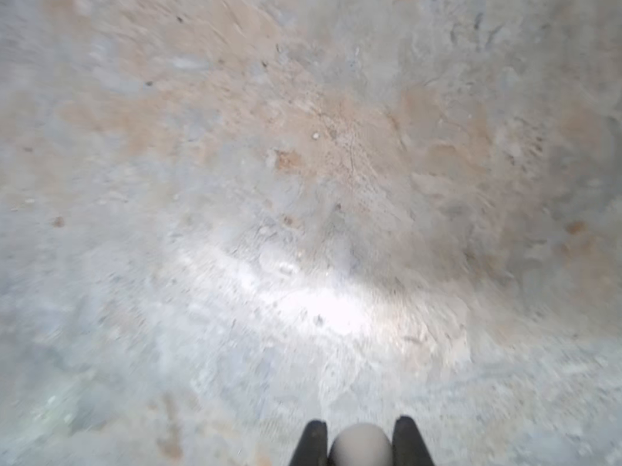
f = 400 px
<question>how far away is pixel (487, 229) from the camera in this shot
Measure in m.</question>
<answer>0.121 m.</answer>
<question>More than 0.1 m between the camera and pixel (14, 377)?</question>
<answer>Yes.</answer>
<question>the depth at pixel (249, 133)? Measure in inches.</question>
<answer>5.1 in.</answer>
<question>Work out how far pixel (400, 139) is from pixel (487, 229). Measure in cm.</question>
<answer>3.9 cm.</answer>
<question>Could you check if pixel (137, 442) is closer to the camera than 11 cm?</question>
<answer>No.</answer>
